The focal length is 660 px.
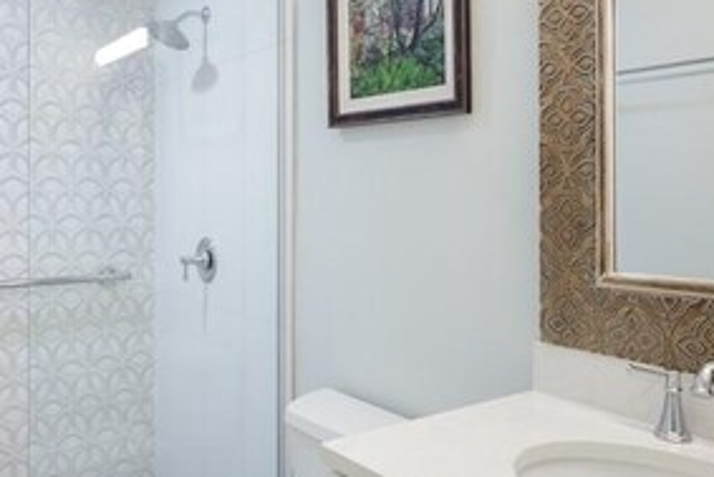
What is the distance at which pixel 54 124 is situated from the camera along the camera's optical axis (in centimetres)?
211

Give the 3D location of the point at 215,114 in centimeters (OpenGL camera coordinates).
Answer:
(-47, 41, -211)

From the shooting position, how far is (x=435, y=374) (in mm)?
1643

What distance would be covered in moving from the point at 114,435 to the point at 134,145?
0.98m

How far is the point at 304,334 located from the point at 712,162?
1.25 metres

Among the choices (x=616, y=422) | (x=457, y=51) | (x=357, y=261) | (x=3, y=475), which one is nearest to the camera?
(x=616, y=422)

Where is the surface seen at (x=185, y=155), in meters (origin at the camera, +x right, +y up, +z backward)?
(-0.58, 0.28, -2.14)

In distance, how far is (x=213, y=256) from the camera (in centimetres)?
217

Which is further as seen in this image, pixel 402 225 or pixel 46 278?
pixel 46 278

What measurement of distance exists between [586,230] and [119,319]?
150 centimetres

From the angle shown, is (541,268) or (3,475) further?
(3,475)

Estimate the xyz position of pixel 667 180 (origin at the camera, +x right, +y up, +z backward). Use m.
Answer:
(0.54, 0.11, -1.22)

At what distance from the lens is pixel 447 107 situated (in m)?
1.56

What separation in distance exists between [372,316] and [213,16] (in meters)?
1.08

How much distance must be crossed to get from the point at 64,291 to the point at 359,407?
105 cm

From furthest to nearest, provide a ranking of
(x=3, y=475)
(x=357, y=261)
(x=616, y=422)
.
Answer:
1. (x=3, y=475)
2. (x=357, y=261)
3. (x=616, y=422)

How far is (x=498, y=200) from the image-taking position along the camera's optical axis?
149cm

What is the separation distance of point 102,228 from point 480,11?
1.37m

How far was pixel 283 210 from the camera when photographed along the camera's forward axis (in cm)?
210

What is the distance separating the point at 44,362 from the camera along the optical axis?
204 cm

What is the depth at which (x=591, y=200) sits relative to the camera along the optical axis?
4.26 feet

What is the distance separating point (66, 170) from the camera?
2.10 meters

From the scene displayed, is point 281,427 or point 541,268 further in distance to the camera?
point 281,427
